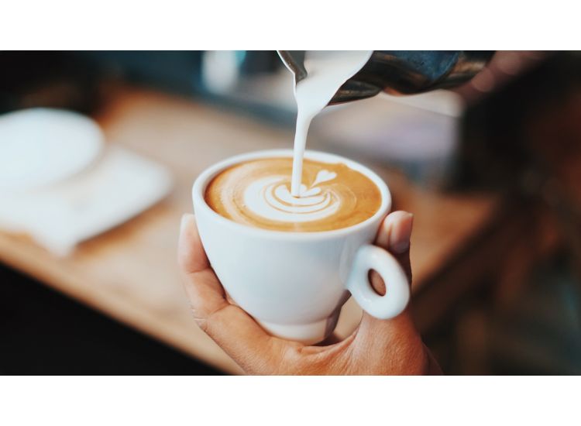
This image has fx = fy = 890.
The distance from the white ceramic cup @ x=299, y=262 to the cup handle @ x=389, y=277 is 1.7 in.
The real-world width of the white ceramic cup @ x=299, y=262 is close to 3.5 in.
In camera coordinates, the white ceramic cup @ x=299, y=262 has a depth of 16.2 in.
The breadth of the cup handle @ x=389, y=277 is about 1.0 in.
